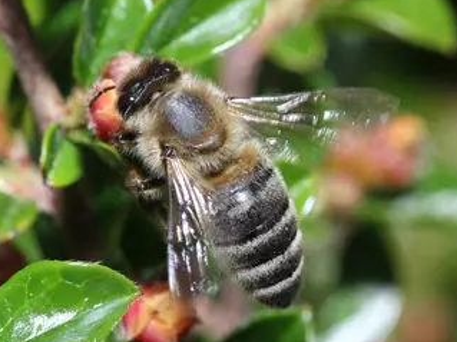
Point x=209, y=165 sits 9 cm from the camera.
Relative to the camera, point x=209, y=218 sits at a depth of 9 cm.
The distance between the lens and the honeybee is 9 cm.
